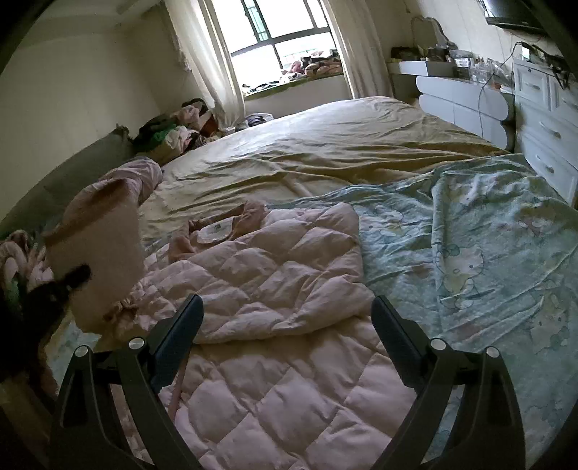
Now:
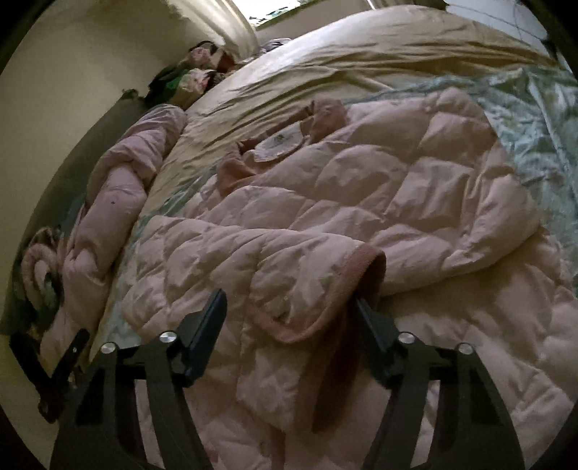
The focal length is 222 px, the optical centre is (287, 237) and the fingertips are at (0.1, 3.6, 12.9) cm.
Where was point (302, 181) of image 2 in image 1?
[213, 266]
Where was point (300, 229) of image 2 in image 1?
[203, 294]
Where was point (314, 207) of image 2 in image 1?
[215, 282]
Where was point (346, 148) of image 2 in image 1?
[245, 248]
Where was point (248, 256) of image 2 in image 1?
[160, 310]
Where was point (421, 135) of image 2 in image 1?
[292, 245]
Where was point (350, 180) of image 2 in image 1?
[238, 271]
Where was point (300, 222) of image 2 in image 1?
[204, 289]
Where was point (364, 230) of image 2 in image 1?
[238, 302]
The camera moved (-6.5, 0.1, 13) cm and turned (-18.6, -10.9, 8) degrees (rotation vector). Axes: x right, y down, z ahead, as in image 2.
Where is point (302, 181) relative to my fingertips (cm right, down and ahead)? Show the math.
Match in image 1: (213, 266)
Lens distortion: too large to triangulate
Depth by eye ~ 21.4 cm
Right of the camera ~ 1.4 cm
Down from the camera ~ -5.6 cm
Offset = (right, down, depth) - fingertips = (1.4, -5.6, 21.4) - (0.1, 3.6, 12.9) = (1.3, -9.2, 8.5) cm
Would the fingertips close on that exact spot? no
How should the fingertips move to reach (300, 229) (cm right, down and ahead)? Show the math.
Match in image 1: (203, 294)
Lens distortion: too large to triangulate
Depth by eye ~ 19.3 cm
Right of the camera = (x - centre x) * depth / focal length = (300 - 287) * 19.3 / 222 = 1.1 cm
Down from the camera = (y - centre y) * depth / focal length = (229 - 237) * 19.3 / 222 = -0.7 cm
Offset = (right, down, depth) - fingertips = (1.1, -0.7, 19.3) - (0.1, 3.6, 12.9) = (1.0, -4.3, 6.4) cm
Would the fingertips close on that exact spot? no
